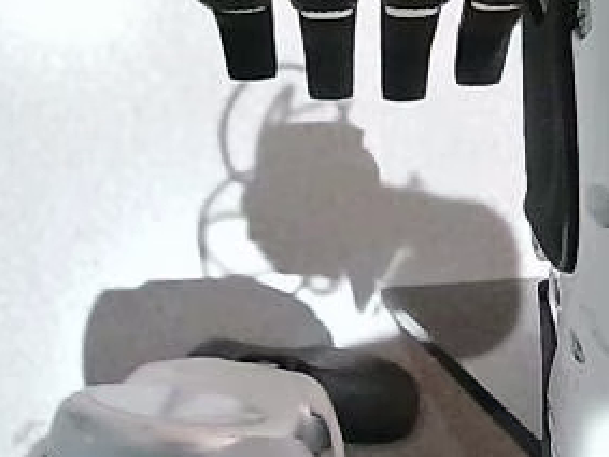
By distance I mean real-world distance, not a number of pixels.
Euclidean the spot at pixel (285, 218)–the spot at pixel (326, 333) - 9.4 centimetres.
distance from camera to the spot at pixel (285, 218) - 55.9 centimetres.
depth reading for the spot at pixel (278, 320) - 55.8 centimetres.
